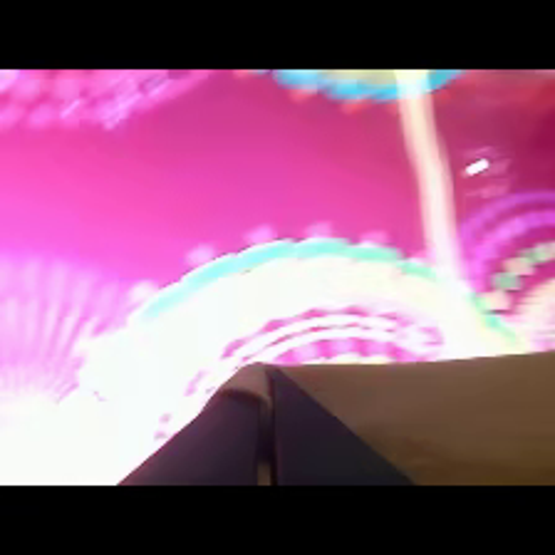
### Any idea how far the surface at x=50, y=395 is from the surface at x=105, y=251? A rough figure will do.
The actual distance between the surface at x=50, y=395 and the surface at x=105, y=251 is close to 13 cm.

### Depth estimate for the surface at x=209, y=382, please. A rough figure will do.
The camera sees the surface at x=209, y=382 at a depth of 52 cm.

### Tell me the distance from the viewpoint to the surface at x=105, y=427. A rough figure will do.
Measured from the camera, the surface at x=105, y=427 is 48 cm away.

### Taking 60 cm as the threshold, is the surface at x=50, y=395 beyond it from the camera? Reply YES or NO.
NO

